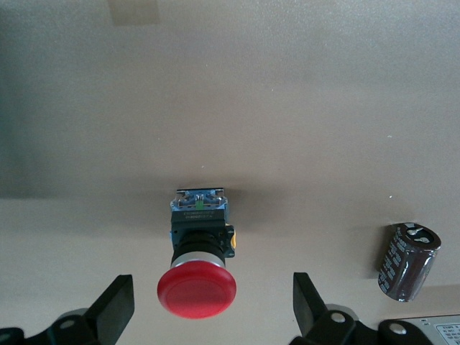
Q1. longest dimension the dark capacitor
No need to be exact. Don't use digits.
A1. six centimetres

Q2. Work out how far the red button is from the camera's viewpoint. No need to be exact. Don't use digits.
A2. thirteen centimetres

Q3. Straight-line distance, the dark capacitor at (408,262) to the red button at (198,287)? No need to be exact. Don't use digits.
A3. seventeen centimetres

